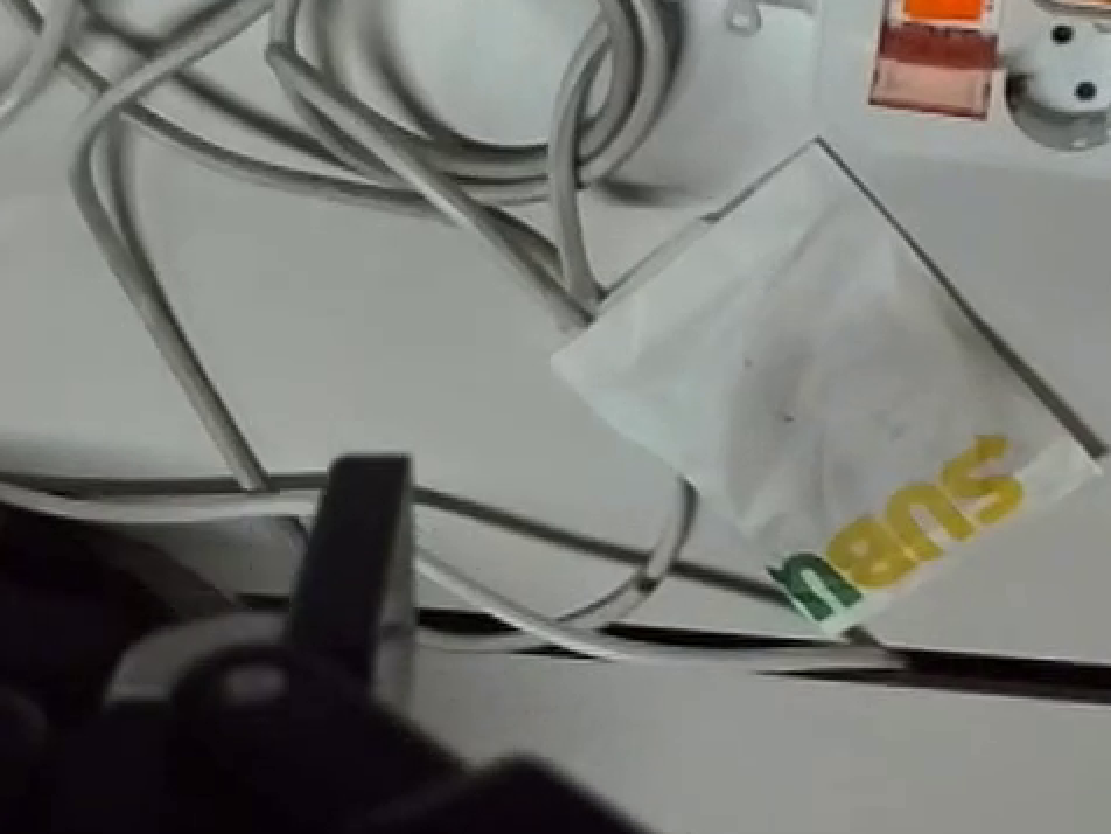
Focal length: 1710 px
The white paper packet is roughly fifteen centimetres across.
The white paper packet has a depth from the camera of fifty-nine centimetres.
